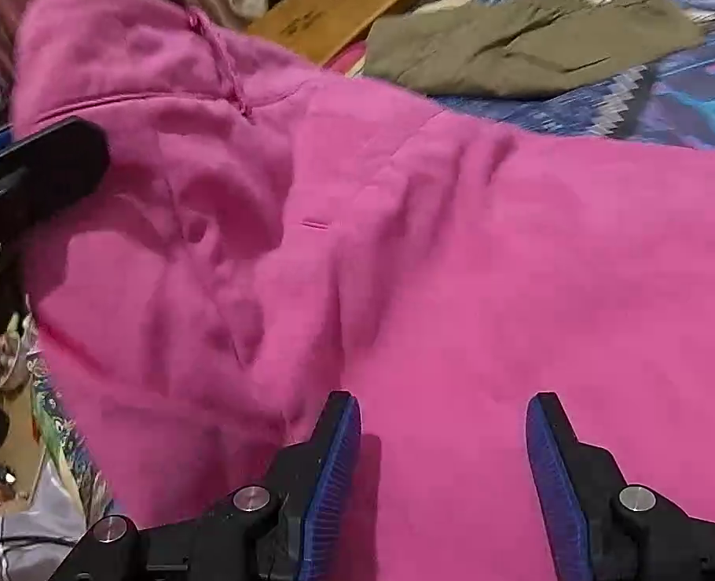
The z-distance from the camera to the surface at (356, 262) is 16 cm.
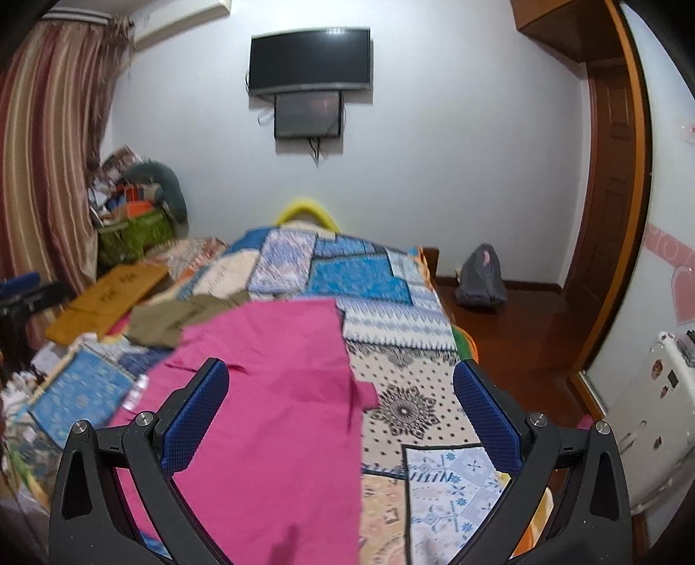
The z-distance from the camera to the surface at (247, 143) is 146 cm.
